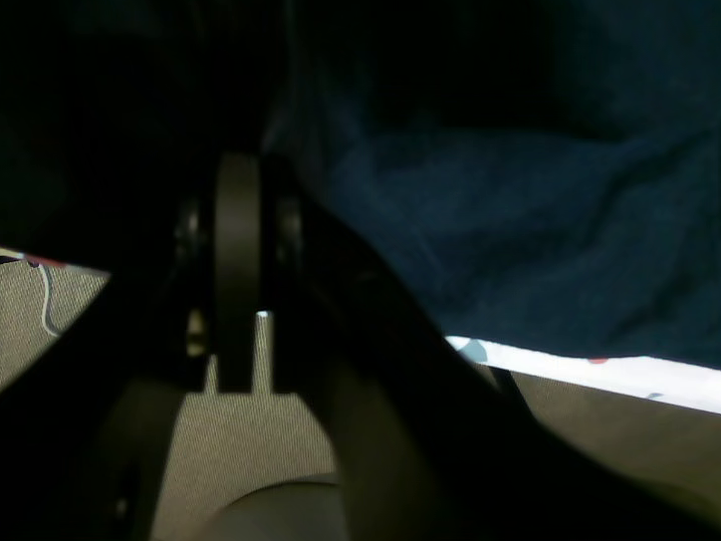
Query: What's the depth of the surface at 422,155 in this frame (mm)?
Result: 133 mm.
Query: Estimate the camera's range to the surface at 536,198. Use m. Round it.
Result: 0.14 m.
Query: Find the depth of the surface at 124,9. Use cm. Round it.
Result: 11 cm.
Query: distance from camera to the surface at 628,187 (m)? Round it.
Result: 0.15 m.
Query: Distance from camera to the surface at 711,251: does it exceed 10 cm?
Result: Yes.
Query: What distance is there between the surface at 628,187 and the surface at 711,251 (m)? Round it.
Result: 0.03 m.
